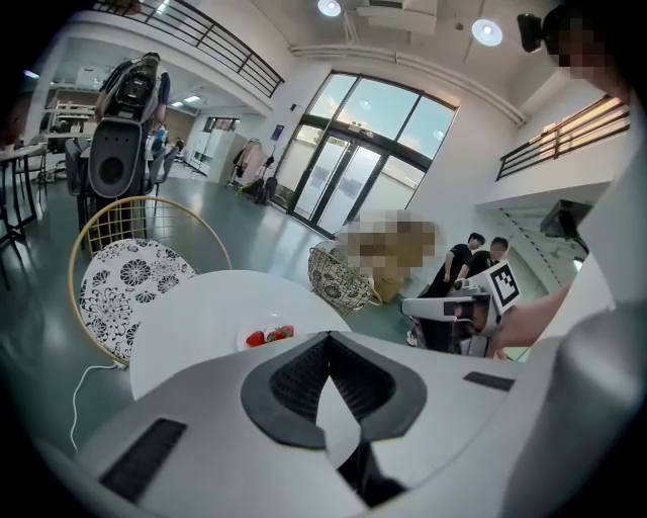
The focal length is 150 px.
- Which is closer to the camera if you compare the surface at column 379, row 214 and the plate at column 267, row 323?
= plate at column 267, row 323
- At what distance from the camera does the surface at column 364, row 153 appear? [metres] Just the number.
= 3.11
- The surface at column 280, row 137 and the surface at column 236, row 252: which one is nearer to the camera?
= surface at column 236, row 252
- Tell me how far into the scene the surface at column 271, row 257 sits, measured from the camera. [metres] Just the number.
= 2.04
